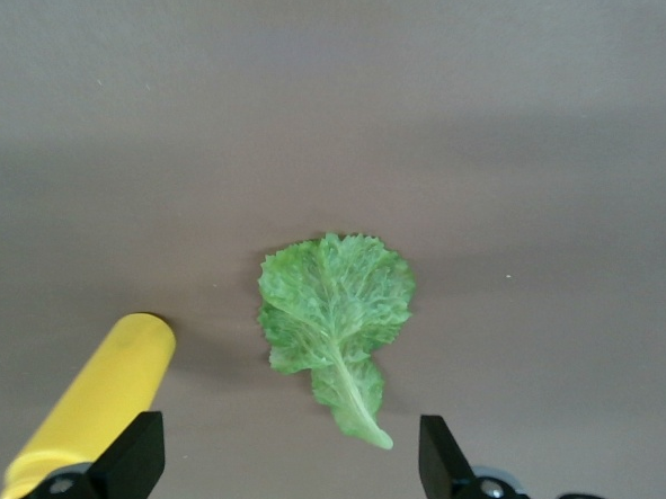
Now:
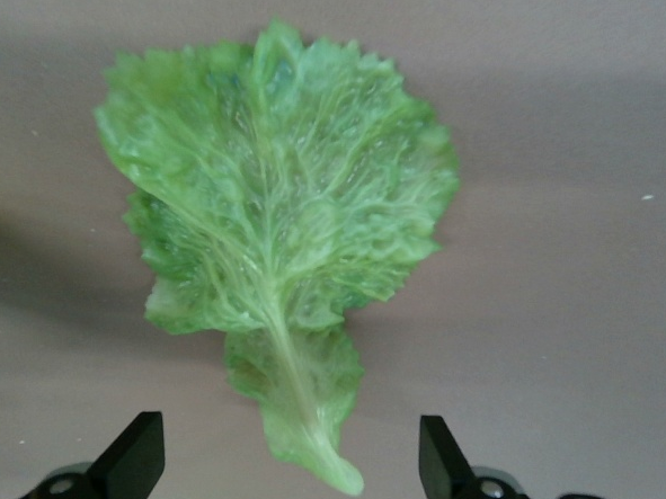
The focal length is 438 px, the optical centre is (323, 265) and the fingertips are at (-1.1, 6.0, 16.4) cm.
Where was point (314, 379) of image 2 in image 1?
[359, 389]
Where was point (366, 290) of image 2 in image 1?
[379, 338]
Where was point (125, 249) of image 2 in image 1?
[255, 334]
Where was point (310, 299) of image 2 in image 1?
[352, 347]
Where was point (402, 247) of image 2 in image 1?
[394, 316]
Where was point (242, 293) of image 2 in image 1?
[321, 348]
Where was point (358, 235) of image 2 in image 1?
[373, 314]
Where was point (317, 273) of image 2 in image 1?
[355, 334]
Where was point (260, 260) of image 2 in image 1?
[329, 332]
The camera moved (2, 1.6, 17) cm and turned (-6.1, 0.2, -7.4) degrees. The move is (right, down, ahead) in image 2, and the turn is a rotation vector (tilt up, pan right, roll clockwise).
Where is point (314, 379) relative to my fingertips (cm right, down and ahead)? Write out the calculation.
In image 1: (359, 389)
Lens distortion: small
With the camera's turn undone = (359, 389) rotated by (6.1, -0.2, 7.4) degrees = (344, 343)
Shift in y = 343 - 379 = -36 px
Pixels from centre = 343 - 265 = 78 px
Depth = (focal length × move down - pixels from centre × move ahead) / shift = (438 × 1.6 - 78 × 17) / (-36) = (700.8 - 1326) / (-36) = -625.2 / (-36) = 17.4 cm
Right of the camera = (x - centre x) × depth / focal length = (314 - 323) × 17.4 / 438 = -0.4 cm
Down from the camera = (y - centre y) × depth / focal length = (379 - 265) × 17.4 / 438 = 4.5 cm
Offset = (right, down, depth) - fingertips = (-0.4, 4.5, 17.4) - (-1.1, 6.0, 16.4) = (0.7, -1.5, 1.0) cm
Between the fingers? maybe
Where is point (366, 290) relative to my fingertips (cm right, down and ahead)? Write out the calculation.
In image 1: (379, 338)
Lens distortion: small
With the camera's turn undone = (379, 338) rotated by (6.1, -0.2, 7.4) degrees = (370, 297)
Shift in y = 297 - 290 = 7 px, too small to triangulate
Depth ≈ 16.8 cm
Right of the camera = (x - centre x) × depth / focal length = (366 - 323) × 16.8 / 438 = 1.6 cm
Down from the camera = (y - centre y) × depth / focal length = (290 - 265) × 16.8 / 438 = 1.0 cm
Offset = (right, down, depth) - fingertips = (1.6, 1.0, 16.8) - (-1.1, 6.0, 16.4) = (2.7, -5.0, 0.4) cm
Between the fingers? no
